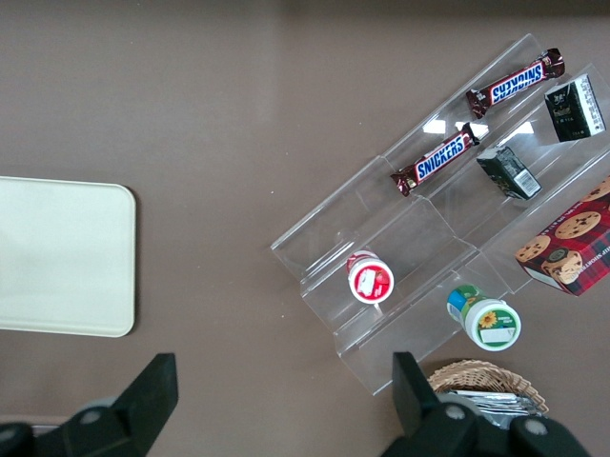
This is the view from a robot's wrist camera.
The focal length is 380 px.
The depth of the point at (123, 271) is 62.9 centimeters.
From the lens, the point at (531, 268) is about 45.4 centimeters away.
From the viewpoint of this photo, the point at (170, 189) is 61.1 centimeters away.
